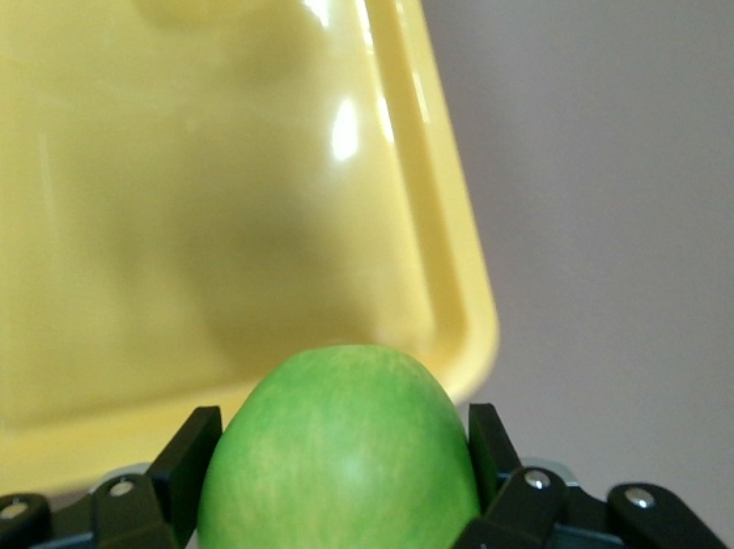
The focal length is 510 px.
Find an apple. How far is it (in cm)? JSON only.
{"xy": [342, 454], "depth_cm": 11.4}
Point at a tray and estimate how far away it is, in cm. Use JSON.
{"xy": [211, 186], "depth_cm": 26.5}
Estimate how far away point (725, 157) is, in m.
0.30
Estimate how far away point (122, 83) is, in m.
0.27
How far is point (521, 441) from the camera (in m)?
0.25
